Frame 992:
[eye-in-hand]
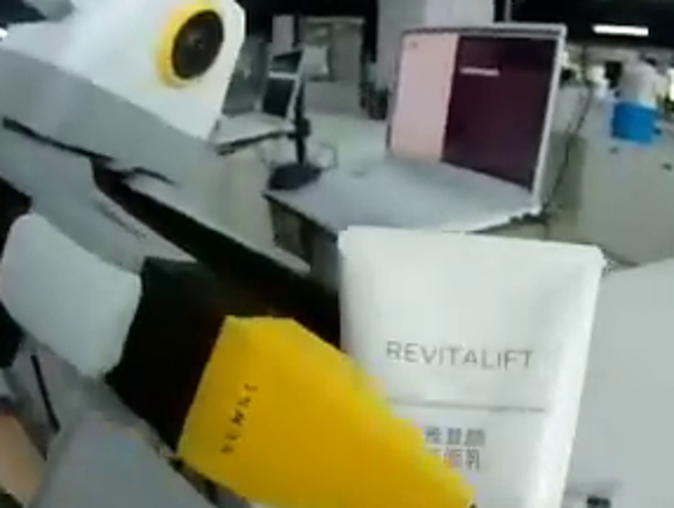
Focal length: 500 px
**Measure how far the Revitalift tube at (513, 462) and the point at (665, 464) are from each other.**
roughly 38.7 cm

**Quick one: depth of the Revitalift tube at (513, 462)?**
Approximately 8.3 cm.

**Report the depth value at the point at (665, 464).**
34.0 cm.

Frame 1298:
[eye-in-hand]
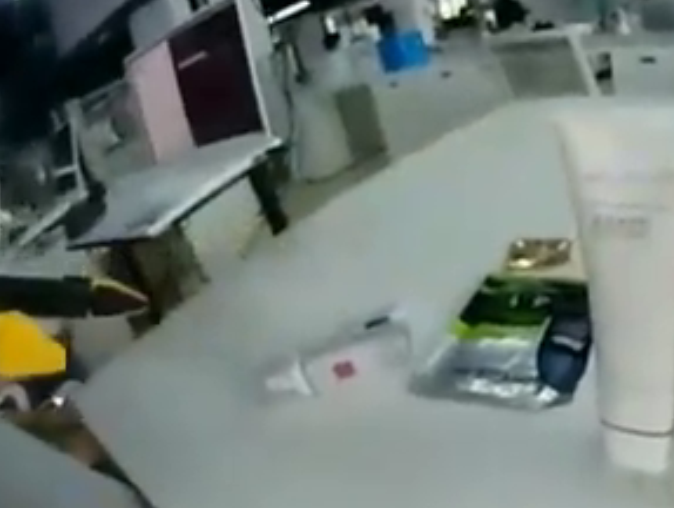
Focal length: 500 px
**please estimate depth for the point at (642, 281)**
The camera is 16.8 cm from the point at (642, 281).

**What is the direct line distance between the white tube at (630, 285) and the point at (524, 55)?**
207.5 cm or so.

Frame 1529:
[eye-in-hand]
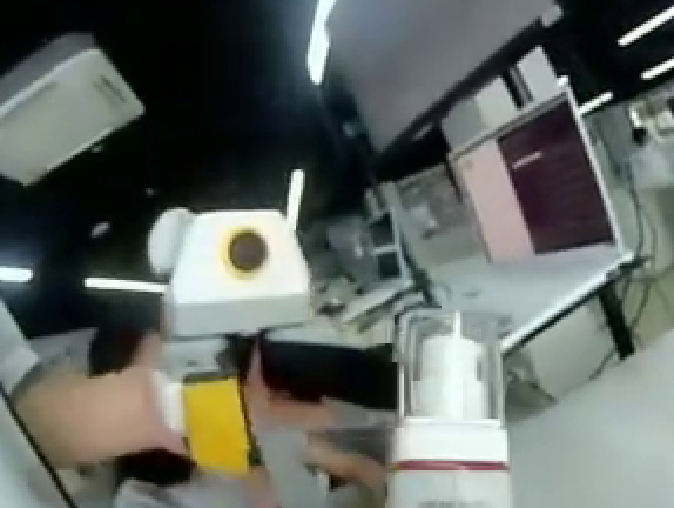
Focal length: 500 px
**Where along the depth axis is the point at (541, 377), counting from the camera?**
It's roughly 195.3 cm from the lens.

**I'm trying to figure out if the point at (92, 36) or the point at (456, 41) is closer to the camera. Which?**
Looks like the point at (456, 41).

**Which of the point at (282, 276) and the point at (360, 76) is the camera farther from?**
It would be the point at (360, 76).

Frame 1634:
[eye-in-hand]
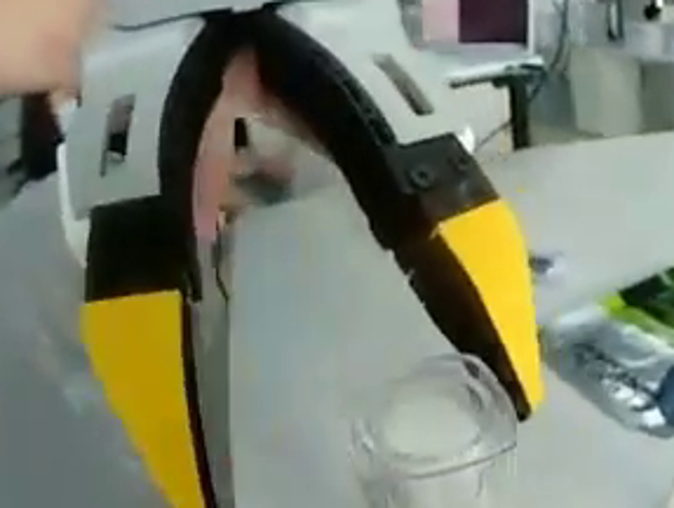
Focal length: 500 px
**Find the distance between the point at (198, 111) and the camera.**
11.7 cm from the camera.

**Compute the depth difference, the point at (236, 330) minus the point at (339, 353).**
It's 6.3 cm deeper.

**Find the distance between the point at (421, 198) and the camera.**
It's 11.0 cm away.

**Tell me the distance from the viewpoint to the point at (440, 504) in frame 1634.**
I'd estimate 7.0 cm.

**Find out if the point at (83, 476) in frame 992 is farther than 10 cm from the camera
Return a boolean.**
True

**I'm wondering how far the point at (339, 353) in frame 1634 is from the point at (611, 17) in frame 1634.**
Around 446.3 cm.

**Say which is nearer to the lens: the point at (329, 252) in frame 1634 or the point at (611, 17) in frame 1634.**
The point at (329, 252) in frame 1634.

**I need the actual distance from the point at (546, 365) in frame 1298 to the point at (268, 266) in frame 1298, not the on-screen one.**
That's roughly 43.7 cm.

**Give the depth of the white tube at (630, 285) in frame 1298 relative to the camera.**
I'd say 17.2 cm.

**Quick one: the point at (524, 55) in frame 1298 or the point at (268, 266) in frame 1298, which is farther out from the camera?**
Farther: the point at (524, 55) in frame 1298

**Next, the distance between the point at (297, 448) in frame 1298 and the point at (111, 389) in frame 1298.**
approx 31.4 cm

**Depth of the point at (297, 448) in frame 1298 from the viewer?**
33.2 cm.

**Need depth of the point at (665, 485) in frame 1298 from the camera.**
Looks like 19.3 cm.

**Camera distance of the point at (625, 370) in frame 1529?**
Roughly 56.0 cm from the viewpoint.

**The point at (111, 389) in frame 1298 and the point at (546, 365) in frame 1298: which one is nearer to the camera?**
Pretty sure it's the point at (546, 365) in frame 1298.

